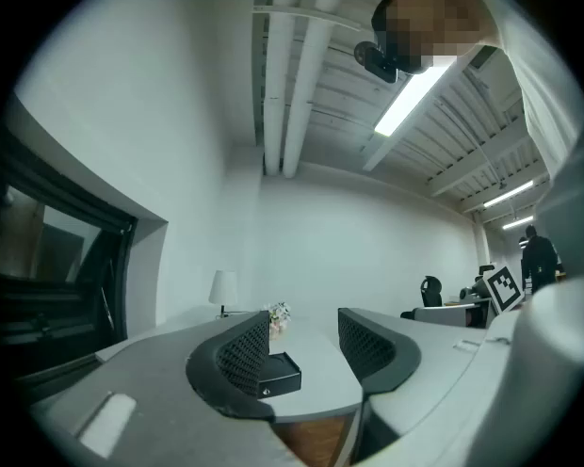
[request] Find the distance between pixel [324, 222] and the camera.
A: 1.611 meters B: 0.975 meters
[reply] A
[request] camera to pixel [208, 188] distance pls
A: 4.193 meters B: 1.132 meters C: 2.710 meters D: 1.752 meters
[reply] B
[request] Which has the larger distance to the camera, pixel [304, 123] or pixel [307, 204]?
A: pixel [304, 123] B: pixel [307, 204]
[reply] B
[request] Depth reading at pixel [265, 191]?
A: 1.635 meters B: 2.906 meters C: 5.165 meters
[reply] A
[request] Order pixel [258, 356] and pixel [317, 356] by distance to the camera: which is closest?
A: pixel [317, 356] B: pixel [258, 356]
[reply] B
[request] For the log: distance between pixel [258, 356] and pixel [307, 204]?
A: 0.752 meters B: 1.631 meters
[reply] B
